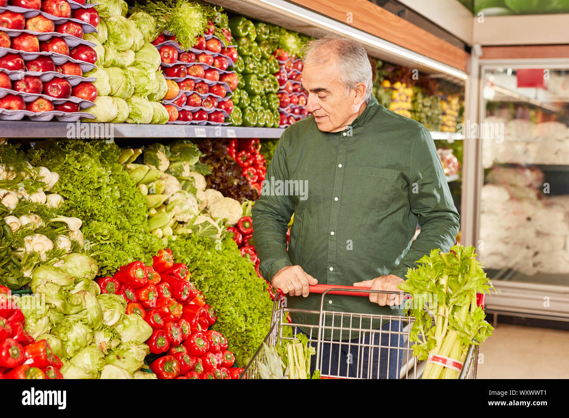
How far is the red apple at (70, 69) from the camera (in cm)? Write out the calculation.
Opposite edges: (55, 69), (82, 72)
Physical span: about 10.2 cm
Span in the image = sqrt((82 - 55)^2 + (72 - 69)^2) = 27 px
Focal length: about 550 px
Distance from the camera = focal length * physical span / span in the image = 550 * 10.2 / 27 = 207.8 cm
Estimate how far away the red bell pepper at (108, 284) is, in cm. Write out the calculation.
Opposite edges: (97, 283), (120, 283)
Physical span: about 10.3 cm
Span in the image = 120 - 97 = 23 px
Distance from the camera = focal length * physical span / span in the image = 550 * 10.3 / 23 = 246.3 cm
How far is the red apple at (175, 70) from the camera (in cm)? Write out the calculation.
Opposite edges: (164, 70), (187, 70)
Physical span: about 12.3 cm
Span in the image = 187 - 164 = 23 px
Distance from the camera = focal length * physical span / span in the image = 550 * 12.3 / 23 = 294.1 cm
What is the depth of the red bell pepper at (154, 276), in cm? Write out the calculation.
Opposite edges: (151, 266), (154, 285)
Physical span: about 9.0 cm
Span in the image = sqrt((154 - 151)^2 + (285 - 266)^2) = 19 px
Distance from the camera = focal length * physical span / span in the image = 550 * 9.0 / 19 = 260.5 cm
